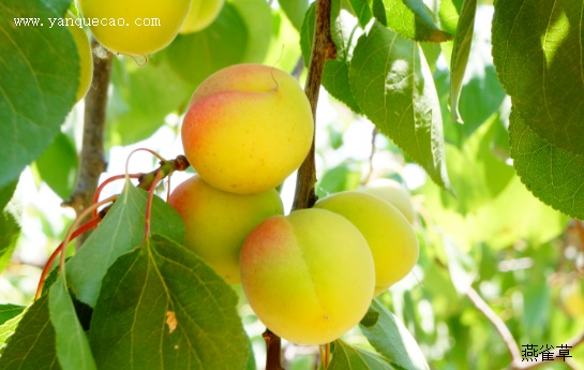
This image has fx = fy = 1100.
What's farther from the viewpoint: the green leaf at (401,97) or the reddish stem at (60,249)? green leaf
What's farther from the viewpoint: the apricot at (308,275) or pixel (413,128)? pixel (413,128)
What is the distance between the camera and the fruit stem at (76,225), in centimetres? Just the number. 36.8
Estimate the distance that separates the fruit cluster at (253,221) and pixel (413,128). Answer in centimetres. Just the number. 7.7
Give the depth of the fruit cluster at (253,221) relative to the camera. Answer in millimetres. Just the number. 386
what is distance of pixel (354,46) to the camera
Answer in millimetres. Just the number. 451
